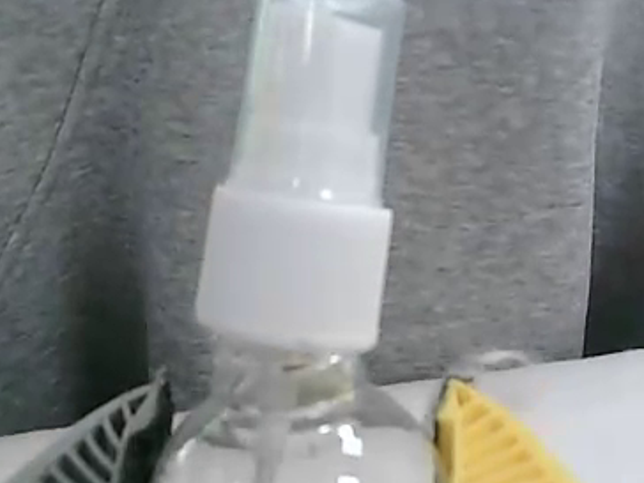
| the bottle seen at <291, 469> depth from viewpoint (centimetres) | 10.1 |
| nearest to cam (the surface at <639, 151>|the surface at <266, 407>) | surface at <266, 407> |
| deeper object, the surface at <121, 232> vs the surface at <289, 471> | surface at <121, 232> |
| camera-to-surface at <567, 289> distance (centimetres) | 30.3 |
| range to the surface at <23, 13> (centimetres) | 26.3 |
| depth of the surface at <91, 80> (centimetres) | 27.5 |
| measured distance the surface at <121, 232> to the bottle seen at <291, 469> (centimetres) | 21.1 |
